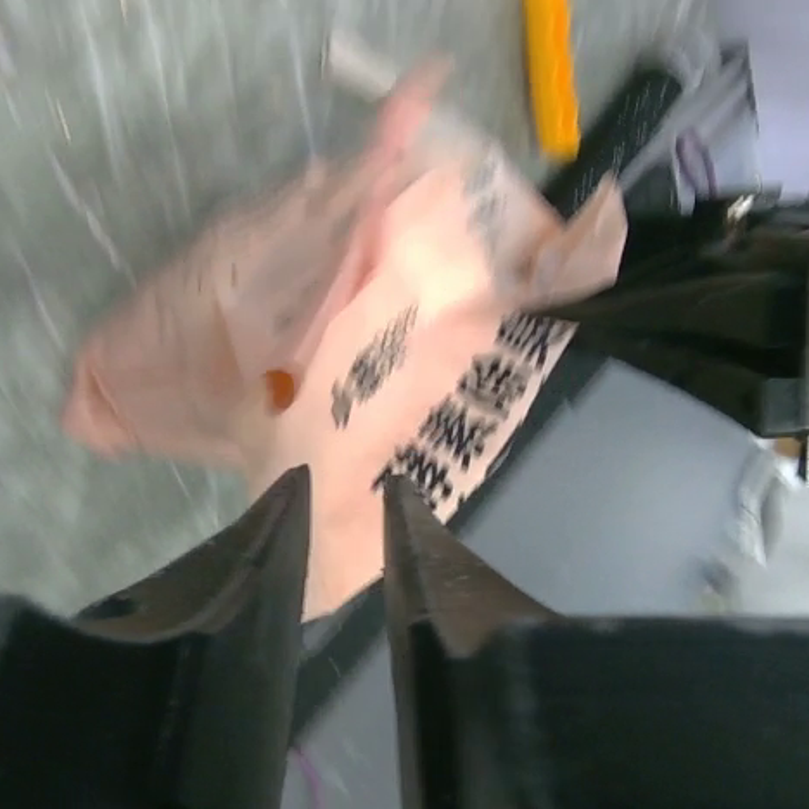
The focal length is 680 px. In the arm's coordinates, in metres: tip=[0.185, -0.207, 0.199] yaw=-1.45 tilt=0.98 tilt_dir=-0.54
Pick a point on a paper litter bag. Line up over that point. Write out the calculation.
Paper litter bag: at (414, 365)
Spot straight below the gripper: (60, 387)
Error right in the image ≈ 0.083 m
Error up in the image ≈ 0.016 m
Image right, in the arm's axes = (cos(yaw), sin(yaw)) = (cos(-1.45), sin(-1.45)) = (0.121, -0.993)
Image up, in the arm's axes = (-sin(yaw), cos(yaw)) = (0.993, 0.121)
Move = error right × image right + error up × image up = 0.083 × (0.121, -0.993) + 0.016 × (0.993, 0.121) = (0.026, -0.080) m
New position = tip + move = (0.185, -0.207) + (0.026, -0.080) = (0.211, -0.287) m
Distance to move = √(0.026² + (-0.080)²) = 0.084 m
Lined up before the move (within 0.02 m)? 0.084 ≥ 0.02, so no
